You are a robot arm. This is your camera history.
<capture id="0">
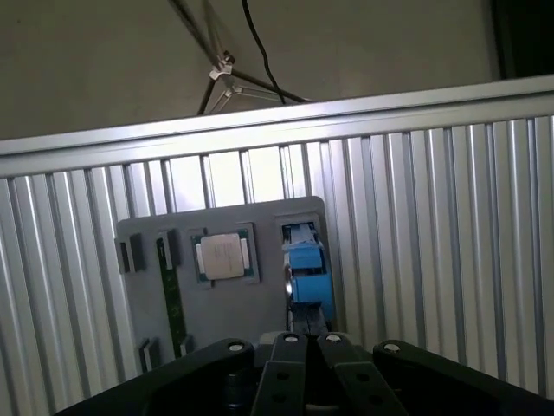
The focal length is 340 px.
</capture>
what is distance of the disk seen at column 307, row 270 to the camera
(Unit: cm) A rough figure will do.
20
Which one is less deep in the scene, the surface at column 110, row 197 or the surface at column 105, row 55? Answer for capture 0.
surface at column 110, row 197
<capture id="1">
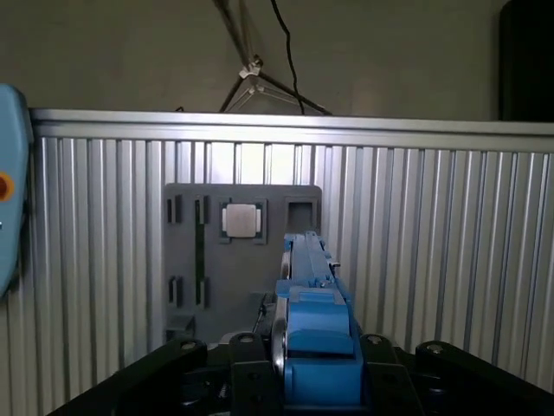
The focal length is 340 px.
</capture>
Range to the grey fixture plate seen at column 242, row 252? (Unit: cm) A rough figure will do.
45
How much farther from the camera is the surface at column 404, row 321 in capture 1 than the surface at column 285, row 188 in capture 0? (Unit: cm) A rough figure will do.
12
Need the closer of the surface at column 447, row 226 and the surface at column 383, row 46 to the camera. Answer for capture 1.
surface at column 447, row 226
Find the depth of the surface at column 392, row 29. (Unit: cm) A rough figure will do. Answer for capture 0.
109
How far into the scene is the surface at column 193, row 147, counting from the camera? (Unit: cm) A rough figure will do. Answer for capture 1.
45
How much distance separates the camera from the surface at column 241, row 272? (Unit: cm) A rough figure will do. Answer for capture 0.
33
